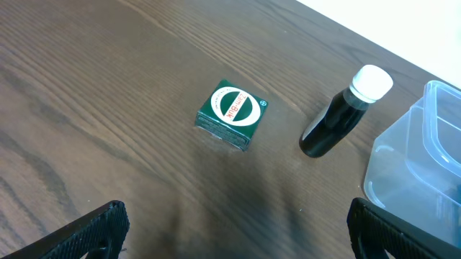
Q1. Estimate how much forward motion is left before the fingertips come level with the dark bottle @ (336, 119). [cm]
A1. 14.4

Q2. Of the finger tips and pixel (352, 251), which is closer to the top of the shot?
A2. The finger tips.

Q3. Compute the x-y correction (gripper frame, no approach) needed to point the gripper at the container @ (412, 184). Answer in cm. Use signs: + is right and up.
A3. (+17.4, -7.3)

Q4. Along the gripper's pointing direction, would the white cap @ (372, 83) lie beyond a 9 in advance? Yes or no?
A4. No.

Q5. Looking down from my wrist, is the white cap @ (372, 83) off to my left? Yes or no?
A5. No.

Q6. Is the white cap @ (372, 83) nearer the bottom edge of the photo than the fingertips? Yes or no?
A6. No.

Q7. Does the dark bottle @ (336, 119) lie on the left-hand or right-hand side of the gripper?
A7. right

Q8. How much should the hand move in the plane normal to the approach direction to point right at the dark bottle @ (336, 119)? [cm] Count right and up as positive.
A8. (+10.4, -2.1)

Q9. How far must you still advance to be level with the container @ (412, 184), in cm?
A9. 10.8

